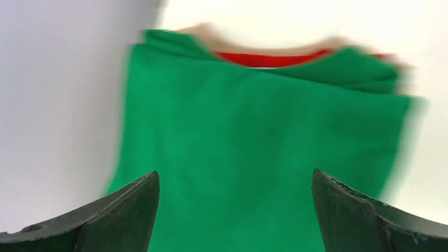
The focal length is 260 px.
would 0.039 m of forward travel leave the gripper short of the green t-shirt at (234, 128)
Return a boolean.
true
